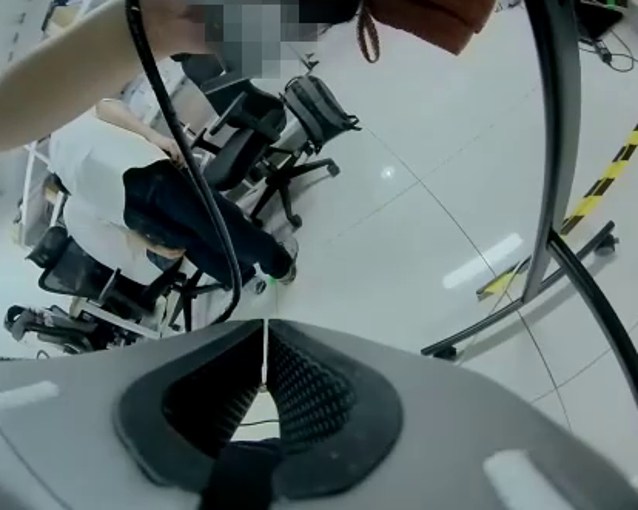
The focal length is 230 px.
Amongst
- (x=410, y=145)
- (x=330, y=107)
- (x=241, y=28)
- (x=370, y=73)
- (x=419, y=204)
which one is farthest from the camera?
(x=370, y=73)

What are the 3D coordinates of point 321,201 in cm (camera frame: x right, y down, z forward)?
(1.7, -27.7, 120.0)

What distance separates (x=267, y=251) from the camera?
0.985m

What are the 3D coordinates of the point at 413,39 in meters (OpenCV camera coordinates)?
(0.821, -1.556, 1.321)

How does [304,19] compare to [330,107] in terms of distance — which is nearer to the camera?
[304,19]

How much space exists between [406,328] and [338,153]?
1007 millimetres

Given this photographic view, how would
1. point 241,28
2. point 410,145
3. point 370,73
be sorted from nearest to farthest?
point 241,28 < point 410,145 < point 370,73

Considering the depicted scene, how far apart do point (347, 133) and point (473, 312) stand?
3.844 feet

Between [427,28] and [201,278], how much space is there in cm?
163.1

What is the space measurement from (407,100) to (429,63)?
1.148 feet

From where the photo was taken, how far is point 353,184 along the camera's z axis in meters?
1.107

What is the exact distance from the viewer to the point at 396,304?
29.57 inches

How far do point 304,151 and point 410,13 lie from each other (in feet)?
4.924

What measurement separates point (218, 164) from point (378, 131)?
87.8cm

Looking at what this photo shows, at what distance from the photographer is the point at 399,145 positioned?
1019mm

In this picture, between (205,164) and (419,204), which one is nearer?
(419,204)

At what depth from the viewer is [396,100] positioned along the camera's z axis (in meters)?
1.167

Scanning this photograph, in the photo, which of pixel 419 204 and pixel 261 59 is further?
pixel 419 204

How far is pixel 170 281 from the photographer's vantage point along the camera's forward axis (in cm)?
103.7

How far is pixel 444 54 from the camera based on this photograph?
1.051 m

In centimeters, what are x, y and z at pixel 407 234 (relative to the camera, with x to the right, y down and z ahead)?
(31.2, -6.4, 82.8)

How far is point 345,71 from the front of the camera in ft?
5.843

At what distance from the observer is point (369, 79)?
145.9cm
